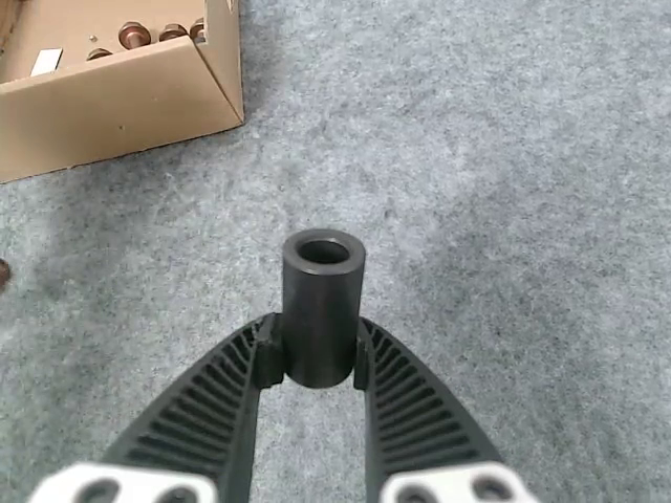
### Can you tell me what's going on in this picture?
A gripper is holding a dark hollow cylinder above a grey felt-like surface, with an open cardboard box of metal bolt-like parts in the upper left corner.

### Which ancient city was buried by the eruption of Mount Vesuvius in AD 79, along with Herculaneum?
Pompeii was buried by that eruption.

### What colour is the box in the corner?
The box is light brown.

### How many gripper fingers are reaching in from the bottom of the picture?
There are two gripper fingers.

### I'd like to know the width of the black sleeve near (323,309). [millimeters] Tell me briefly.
19 millimeters

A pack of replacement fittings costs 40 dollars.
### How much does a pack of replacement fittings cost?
It costs 40 dollars.

